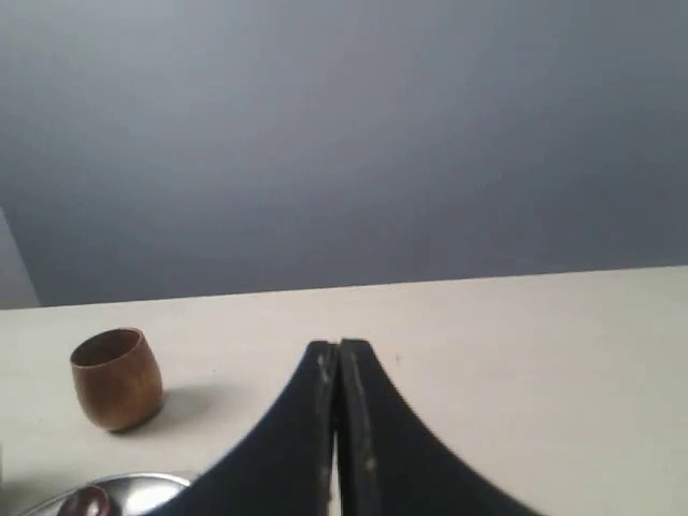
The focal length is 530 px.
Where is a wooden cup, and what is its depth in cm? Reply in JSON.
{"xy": [115, 371], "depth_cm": 47.3}
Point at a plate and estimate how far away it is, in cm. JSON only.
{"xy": [137, 493], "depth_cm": 41.2}
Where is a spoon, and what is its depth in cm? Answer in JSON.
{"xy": [89, 500], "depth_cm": 40.5}
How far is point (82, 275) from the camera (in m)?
1.046
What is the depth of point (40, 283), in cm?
107.0
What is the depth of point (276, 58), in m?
0.821
